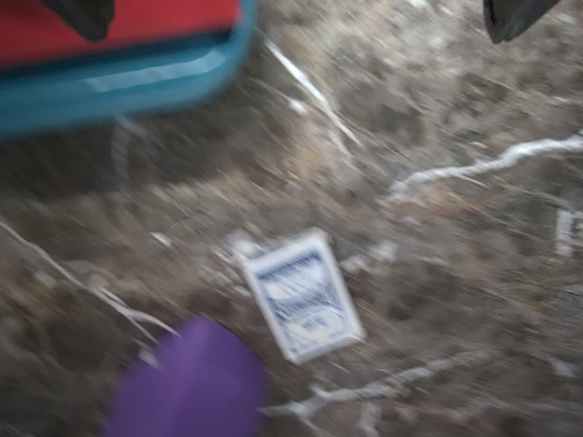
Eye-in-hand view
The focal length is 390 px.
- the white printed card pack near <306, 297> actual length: 9.9 centimetres
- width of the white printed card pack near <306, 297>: 7.0 centimetres
